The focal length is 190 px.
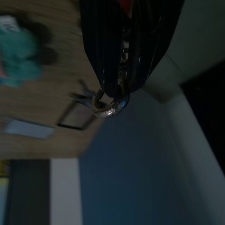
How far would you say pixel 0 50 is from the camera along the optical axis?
0.620 feet

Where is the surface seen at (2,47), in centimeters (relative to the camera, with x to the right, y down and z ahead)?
(-11.5, -6.7, 18.9)

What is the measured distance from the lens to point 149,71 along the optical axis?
8.6cm

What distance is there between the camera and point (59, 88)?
298 millimetres

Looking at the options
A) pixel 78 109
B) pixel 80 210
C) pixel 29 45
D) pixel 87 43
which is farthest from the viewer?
pixel 80 210

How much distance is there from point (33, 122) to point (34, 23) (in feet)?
0.73

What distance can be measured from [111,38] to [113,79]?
19mm

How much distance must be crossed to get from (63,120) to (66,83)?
117mm

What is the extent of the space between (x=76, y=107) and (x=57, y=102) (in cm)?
3.8

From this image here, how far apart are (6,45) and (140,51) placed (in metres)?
0.17

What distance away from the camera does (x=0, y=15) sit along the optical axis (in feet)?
0.61

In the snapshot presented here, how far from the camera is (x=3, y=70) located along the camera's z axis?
0.654 ft

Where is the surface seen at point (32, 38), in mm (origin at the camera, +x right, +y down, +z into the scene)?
(-88, -82, 203)

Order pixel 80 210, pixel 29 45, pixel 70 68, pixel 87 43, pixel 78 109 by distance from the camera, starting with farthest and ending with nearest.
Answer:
pixel 80 210, pixel 78 109, pixel 70 68, pixel 29 45, pixel 87 43

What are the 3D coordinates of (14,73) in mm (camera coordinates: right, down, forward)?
(-112, -44, 208)

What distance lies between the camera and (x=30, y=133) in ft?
1.34

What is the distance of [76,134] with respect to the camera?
447 mm

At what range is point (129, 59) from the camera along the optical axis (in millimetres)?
83

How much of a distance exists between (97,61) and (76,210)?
1.818 feet

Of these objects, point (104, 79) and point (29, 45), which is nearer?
point (104, 79)

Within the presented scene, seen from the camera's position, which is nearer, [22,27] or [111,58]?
[111,58]

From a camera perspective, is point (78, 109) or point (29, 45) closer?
point (29, 45)

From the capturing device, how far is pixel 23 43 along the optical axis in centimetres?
19.3
